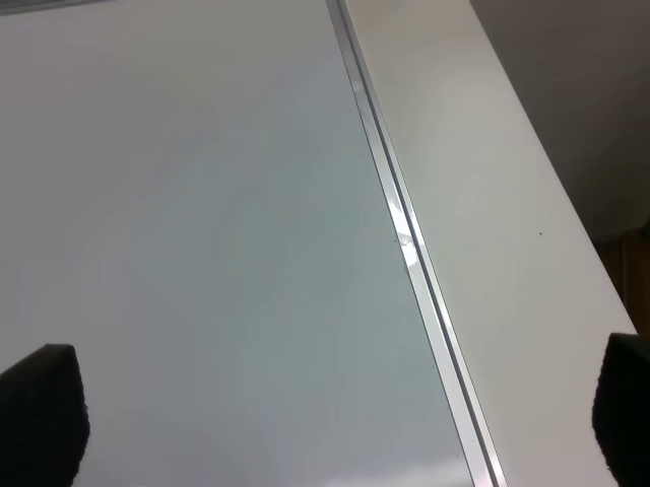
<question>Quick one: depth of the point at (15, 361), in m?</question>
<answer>0.381 m</answer>
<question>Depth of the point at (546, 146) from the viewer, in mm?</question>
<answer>1014 mm</answer>
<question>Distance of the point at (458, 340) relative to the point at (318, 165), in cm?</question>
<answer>17.9 cm</answer>
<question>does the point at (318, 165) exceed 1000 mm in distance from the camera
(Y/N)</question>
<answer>N</answer>
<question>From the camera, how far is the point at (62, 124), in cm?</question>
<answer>51.3 cm</answer>
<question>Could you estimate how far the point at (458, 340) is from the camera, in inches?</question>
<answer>15.5 in</answer>
